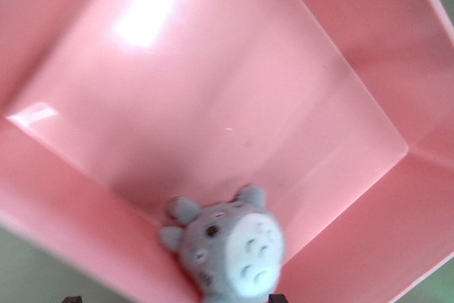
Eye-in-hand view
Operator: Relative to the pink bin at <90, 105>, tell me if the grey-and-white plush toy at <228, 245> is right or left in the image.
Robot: Right.
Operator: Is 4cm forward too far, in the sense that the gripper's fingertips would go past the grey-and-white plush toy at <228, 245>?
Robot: No.
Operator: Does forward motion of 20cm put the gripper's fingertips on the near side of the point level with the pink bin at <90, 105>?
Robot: No.
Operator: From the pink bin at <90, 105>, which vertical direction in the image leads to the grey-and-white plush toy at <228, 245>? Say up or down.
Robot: Down.
